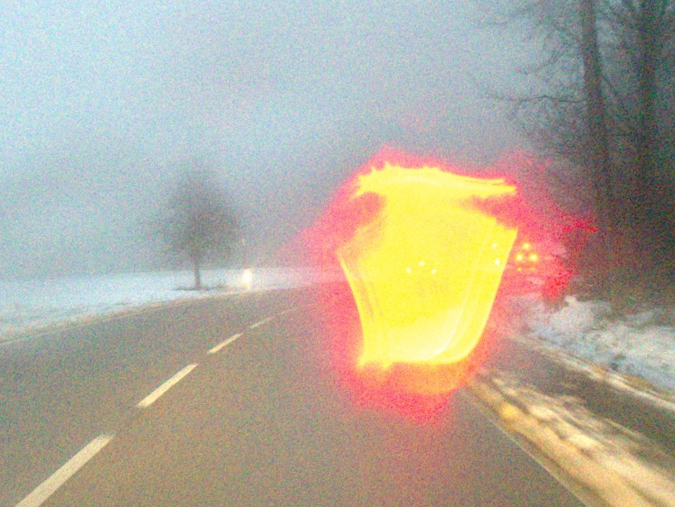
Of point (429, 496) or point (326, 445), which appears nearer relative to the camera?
point (429, 496)

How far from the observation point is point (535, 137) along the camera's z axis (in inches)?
1647

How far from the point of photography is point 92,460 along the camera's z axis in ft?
26.2

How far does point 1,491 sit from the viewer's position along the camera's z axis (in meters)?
6.82

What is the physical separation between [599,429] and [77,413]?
4724 mm

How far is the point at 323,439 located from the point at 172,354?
7.69 m

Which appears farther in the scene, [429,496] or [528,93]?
[528,93]

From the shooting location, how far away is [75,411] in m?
10.2

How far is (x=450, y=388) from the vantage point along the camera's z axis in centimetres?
1324

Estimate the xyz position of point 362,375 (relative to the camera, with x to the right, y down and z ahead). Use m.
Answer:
(0.33, 1.54, 14.51)

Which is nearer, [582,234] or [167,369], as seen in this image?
[167,369]

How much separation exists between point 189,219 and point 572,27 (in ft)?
112

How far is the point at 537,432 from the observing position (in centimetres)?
994

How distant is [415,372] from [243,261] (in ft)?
110

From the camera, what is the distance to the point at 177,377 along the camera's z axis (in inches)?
520

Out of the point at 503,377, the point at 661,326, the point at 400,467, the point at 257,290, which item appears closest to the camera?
the point at 400,467

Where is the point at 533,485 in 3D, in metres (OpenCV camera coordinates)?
(1.36, 1.54, 7.62)

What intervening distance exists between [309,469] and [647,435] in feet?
10.1

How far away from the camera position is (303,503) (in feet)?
22.2

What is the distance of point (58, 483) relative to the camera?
705cm

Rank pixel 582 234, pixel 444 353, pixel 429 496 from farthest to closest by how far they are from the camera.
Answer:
pixel 582 234 > pixel 444 353 > pixel 429 496

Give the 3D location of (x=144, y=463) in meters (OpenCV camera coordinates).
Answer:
(-1.40, 1.45, 7.85)

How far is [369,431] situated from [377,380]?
4123 mm
